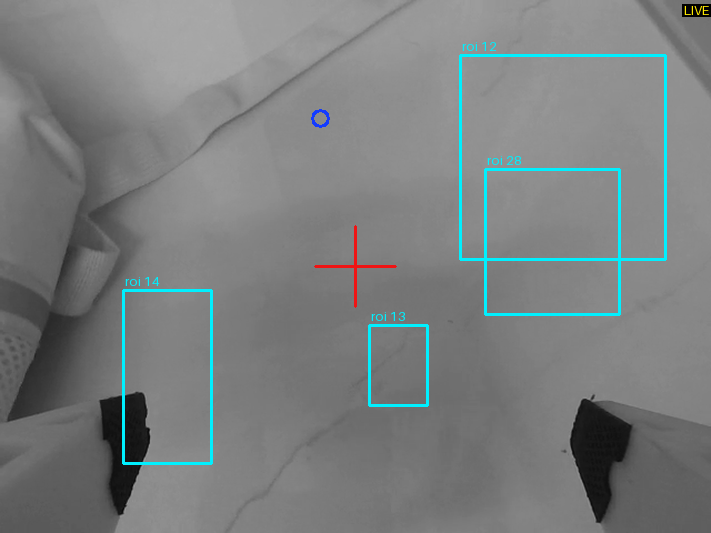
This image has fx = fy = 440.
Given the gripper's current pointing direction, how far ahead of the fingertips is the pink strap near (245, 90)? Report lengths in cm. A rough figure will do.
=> 15
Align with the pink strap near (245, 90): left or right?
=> left
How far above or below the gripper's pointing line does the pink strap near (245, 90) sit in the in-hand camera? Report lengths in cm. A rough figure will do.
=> up by 5
